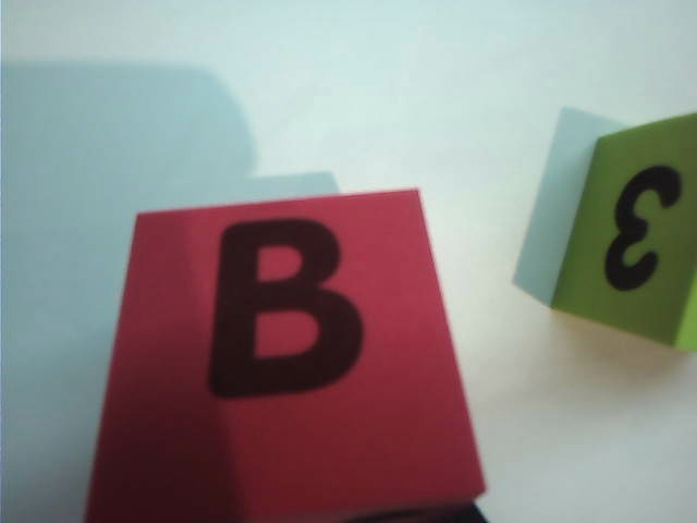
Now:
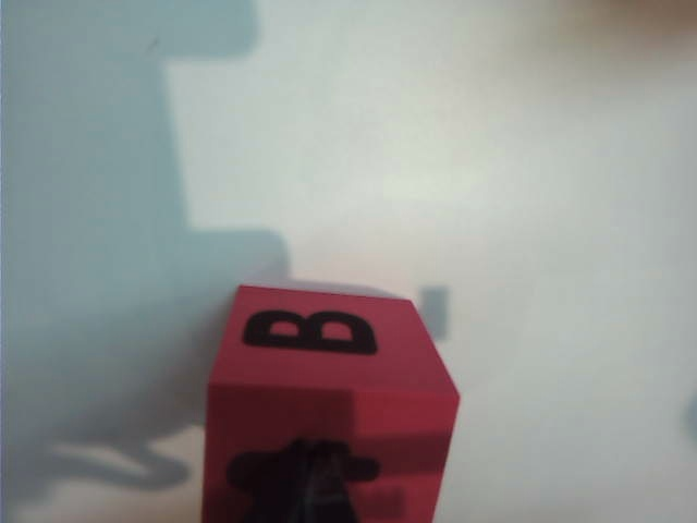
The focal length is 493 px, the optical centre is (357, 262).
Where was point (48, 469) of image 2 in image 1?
out of view
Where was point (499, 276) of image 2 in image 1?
out of view
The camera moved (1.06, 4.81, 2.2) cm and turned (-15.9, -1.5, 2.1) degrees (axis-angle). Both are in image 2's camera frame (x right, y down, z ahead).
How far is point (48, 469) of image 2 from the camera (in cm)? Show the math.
Match in image 1: out of view, so can't triangulate
Estimated depth ≈ 15.2 cm
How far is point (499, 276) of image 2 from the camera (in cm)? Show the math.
Match in image 1: out of view, so can't triangulate
Estimated depth ≈ 14.7 cm
